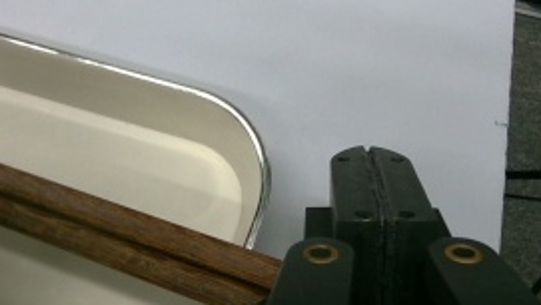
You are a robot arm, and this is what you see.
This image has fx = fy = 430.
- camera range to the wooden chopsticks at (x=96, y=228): 9 cm
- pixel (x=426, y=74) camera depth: 15 cm
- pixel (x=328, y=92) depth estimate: 14 cm
